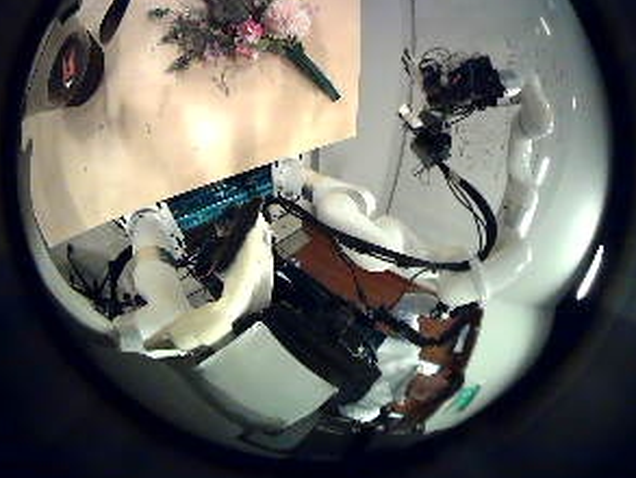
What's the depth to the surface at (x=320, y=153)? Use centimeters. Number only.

139.1

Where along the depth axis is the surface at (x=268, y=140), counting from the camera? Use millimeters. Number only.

362

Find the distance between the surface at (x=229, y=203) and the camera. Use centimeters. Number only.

45.0

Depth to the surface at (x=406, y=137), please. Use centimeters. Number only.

85.2

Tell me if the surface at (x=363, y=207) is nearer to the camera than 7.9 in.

No.

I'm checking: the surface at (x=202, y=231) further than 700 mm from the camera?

No.

